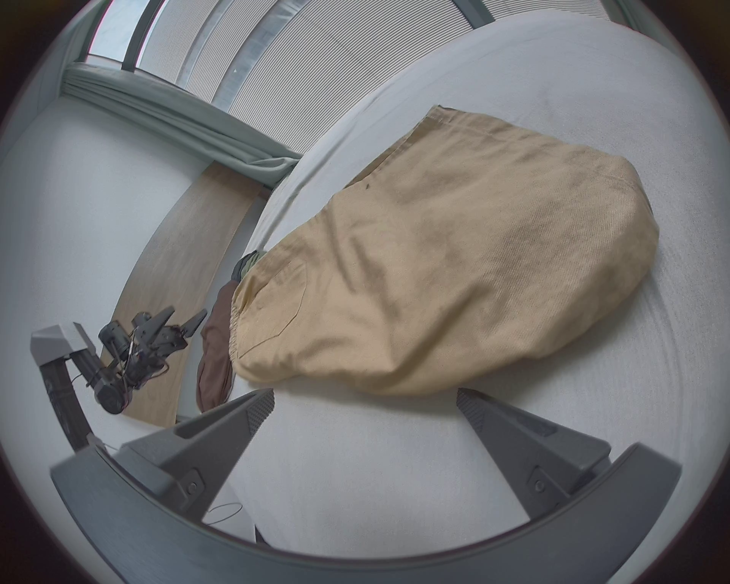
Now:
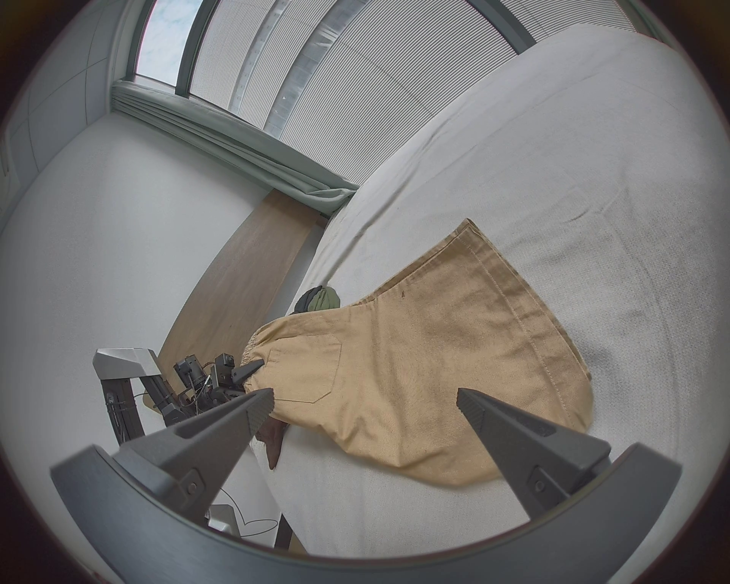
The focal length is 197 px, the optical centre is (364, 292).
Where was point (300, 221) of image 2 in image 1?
[242, 193]
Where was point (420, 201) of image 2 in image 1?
[350, 153]
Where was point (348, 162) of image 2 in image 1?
[292, 131]
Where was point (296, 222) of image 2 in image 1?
[238, 195]
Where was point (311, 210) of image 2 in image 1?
[254, 181]
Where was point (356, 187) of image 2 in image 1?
[299, 156]
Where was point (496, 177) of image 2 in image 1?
[420, 117]
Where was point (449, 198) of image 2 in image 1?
[375, 144]
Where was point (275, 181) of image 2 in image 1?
[216, 153]
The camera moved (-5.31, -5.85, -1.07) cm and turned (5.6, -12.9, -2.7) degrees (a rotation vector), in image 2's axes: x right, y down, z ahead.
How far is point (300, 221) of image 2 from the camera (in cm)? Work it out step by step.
Same point in image 1: (242, 193)
Lens distortion: too large to triangulate
Estimated depth ≈ 127.1 cm
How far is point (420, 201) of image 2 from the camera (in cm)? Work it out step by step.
Same point in image 1: (350, 153)
Lens distortion: too large to triangulate
Estimated depth ≈ 39.9 cm
